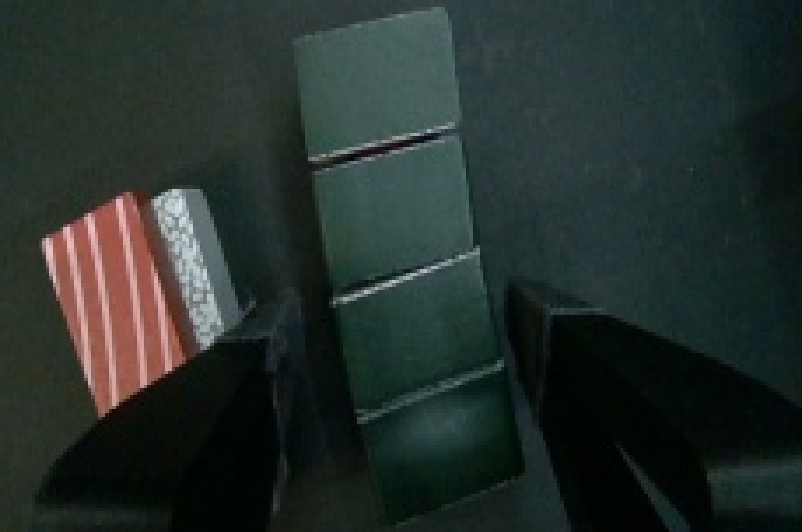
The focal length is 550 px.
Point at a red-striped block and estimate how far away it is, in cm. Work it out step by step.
Pixel: (124, 327)
Edges: (68, 324), (163, 281)
Span in the image = √((163 - 68)² + (324 - 281)²) = 104 px
Real span ≈ 2.2 cm
Depth = focal length · real span / span in the image = 550 · 2.2 / 104 = 11.6 cm
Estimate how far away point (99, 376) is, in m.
0.12
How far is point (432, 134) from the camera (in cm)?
10.8
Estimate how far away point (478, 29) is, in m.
0.14
